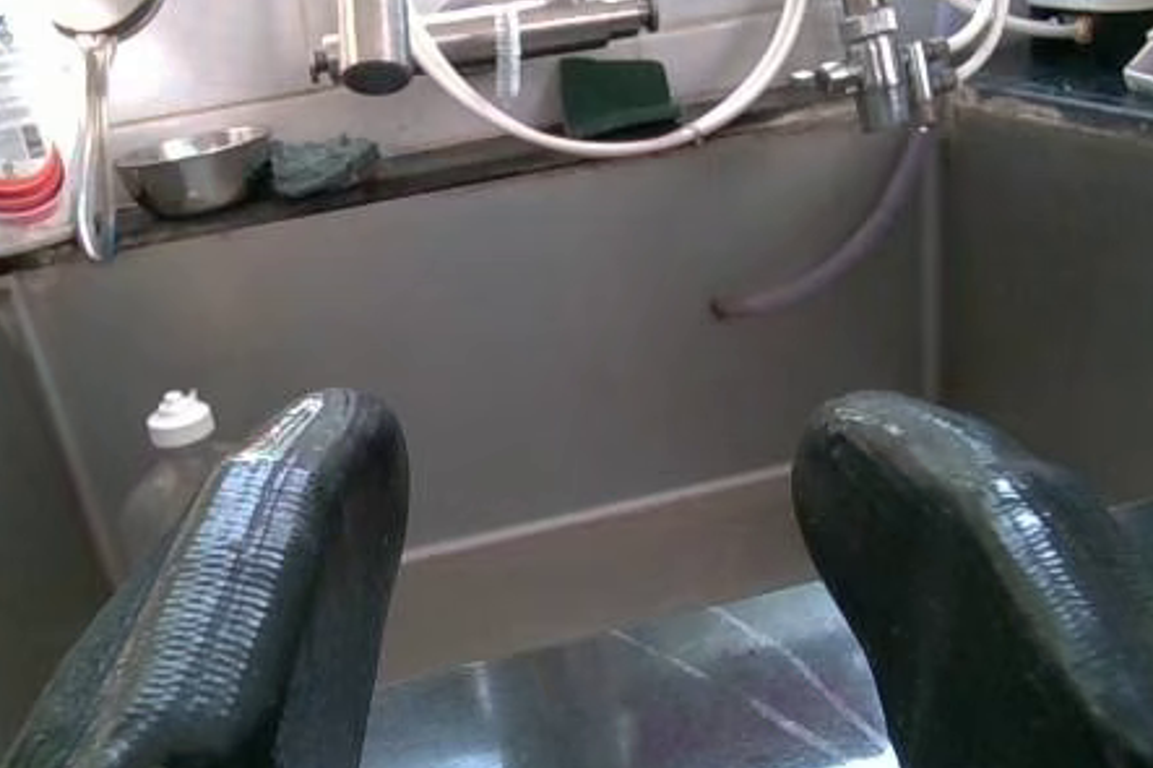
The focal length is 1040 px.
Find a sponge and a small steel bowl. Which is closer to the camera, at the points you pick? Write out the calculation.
Sponge: pixel (612, 95), depth ~ 59.9 cm
Small steel bowl: pixel (178, 178), depth ~ 53.8 cm
Comparison: 53.8 < 59.9
Closer: small steel bowl
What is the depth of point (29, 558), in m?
0.488
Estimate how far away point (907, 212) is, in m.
0.601
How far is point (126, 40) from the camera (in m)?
0.550
